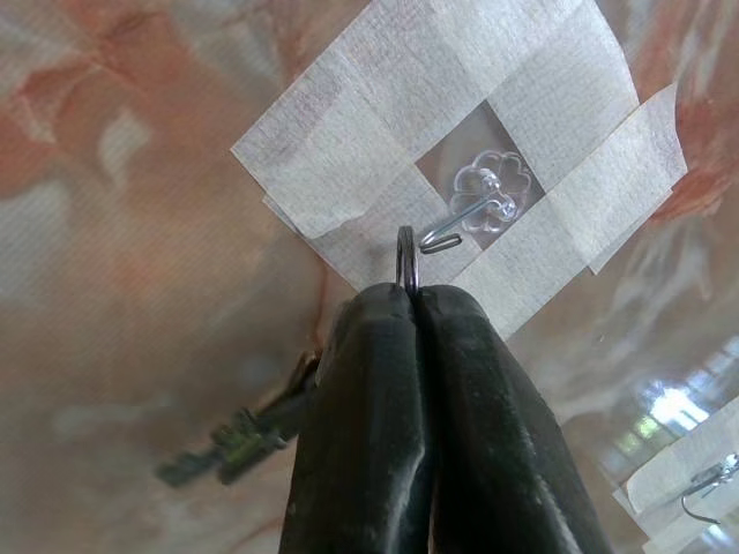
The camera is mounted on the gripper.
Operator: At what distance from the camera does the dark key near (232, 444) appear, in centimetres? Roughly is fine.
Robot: 14
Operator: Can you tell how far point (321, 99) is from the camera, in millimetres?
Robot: 102
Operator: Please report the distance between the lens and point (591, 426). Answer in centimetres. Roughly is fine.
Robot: 19
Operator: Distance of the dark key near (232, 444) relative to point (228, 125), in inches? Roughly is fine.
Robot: 4
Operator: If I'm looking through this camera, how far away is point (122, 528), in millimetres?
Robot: 146
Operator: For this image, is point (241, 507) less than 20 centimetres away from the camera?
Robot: yep
